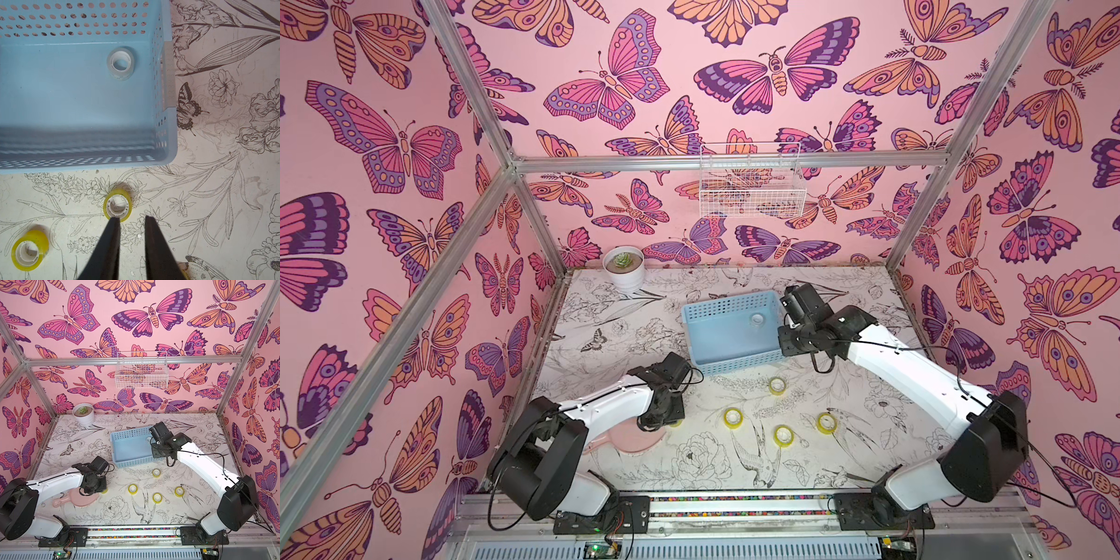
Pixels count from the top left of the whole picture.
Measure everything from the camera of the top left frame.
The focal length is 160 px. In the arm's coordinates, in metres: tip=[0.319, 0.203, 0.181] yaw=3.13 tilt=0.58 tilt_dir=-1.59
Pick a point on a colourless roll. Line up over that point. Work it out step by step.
Colourless roll: pixel (121, 63)
Going straight down, the gripper lands at: (132, 182)
Gap right in the image ≈ -0.023 m
Gap up in the image ≈ 0.194 m
Image right, in the arm's axes = (cos(yaw), sin(yaw)) = (cos(3.13), sin(3.13)) = (-1.000, 0.012)
Image up, in the arm's axes = (-sin(yaw), cos(yaw)) = (-0.012, -1.000)
Move = gap right × image right + gap up × image up = -0.023 × (-1.000, 0.012) + 0.194 × (-0.012, -1.000) = (0.021, -0.194) m
Target = tip + move = (0.319, 0.203) + (0.021, -0.194) = (0.340, 0.009) m
Distance to move = √(0.021² + (-0.194)²) = 0.195 m
Already lined up (within 0.02 m)? 0.195 ≥ 0.02, so no
